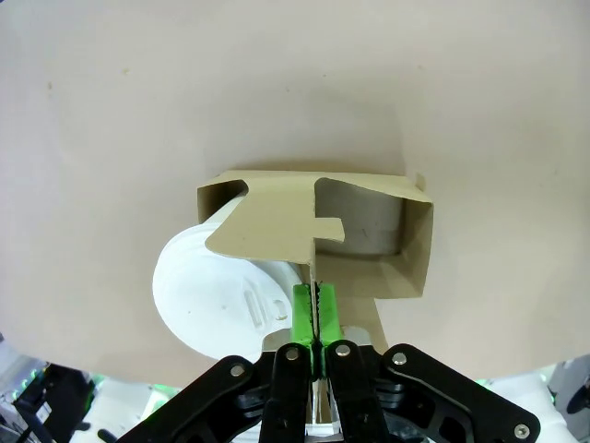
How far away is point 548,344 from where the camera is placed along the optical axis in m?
0.358

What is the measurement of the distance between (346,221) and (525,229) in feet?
0.682

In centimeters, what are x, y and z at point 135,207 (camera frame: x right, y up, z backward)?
(-17.7, 2.1, -34.2)

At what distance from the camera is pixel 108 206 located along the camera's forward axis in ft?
1.131

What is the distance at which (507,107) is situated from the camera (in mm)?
277

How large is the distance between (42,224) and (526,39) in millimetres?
623

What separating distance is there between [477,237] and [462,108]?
0.136 metres

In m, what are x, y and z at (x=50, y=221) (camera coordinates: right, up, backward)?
(-0.322, 0.007, -0.359)

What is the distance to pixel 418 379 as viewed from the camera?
8.9 centimetres

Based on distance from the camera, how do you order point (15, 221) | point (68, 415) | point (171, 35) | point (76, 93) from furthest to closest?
point (68, 415)
point (15, 221)
point (76, 93)
point (171, 35)

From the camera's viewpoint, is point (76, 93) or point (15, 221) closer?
point (76, 93)

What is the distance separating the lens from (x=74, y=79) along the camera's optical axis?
0.984 ft

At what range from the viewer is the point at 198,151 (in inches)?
12.53

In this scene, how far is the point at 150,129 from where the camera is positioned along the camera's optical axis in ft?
1.031

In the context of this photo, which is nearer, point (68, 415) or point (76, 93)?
point (76, 93)

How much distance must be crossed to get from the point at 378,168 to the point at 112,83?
0.958 ft

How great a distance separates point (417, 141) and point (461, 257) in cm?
13.5

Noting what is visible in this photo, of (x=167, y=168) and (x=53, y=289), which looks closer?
(x=167, y=168)

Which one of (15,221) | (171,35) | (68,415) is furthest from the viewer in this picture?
(68,415)

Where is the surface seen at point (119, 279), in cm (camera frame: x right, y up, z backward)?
(-21.8, -6.6, -37.4)

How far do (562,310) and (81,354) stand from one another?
71.3 cm

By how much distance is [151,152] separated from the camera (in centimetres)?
32.2

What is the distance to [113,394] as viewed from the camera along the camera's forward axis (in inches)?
21.36
